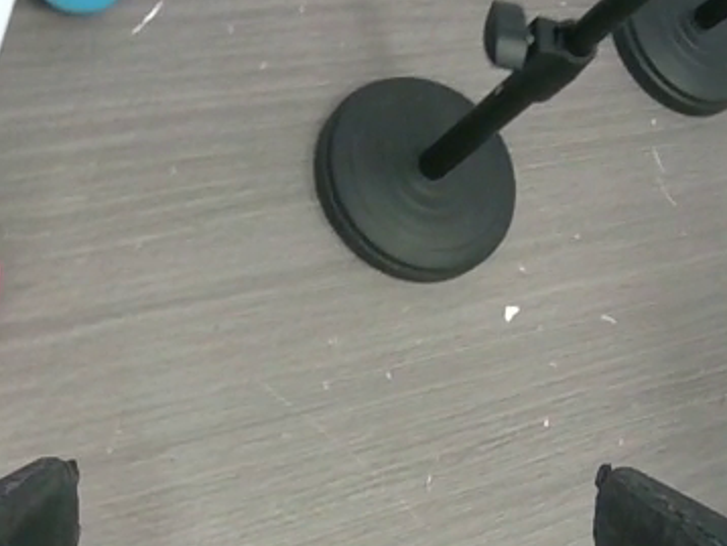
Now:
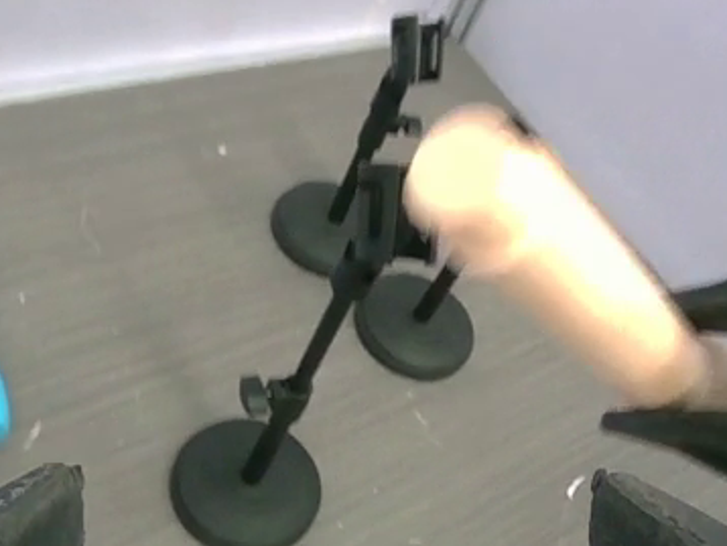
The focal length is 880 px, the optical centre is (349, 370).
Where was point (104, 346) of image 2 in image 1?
out of view
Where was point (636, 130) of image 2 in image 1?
out of view
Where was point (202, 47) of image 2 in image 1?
out of view
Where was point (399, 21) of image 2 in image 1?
out of view
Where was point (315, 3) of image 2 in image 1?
out of view
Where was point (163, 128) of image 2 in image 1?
out of view
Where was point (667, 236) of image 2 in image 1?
out of view
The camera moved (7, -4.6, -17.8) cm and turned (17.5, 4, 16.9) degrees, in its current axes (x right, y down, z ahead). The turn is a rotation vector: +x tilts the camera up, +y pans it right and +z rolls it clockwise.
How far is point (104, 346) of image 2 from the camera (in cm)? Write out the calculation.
Match in image 1: out of view, so can't triangulate
Depth ≈ 68.8 cm
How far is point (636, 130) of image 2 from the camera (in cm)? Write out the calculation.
Match in image 1: out of view, so can't triangulate
Depth ≈ 95.6 cm
